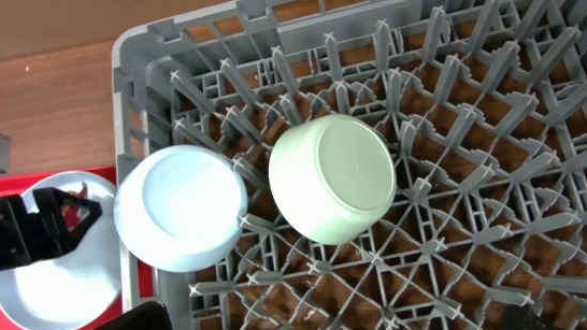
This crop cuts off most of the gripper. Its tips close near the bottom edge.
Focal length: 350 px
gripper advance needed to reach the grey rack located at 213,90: 36.3 centimetres.
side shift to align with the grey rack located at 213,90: Left by 14.5 centimetres.
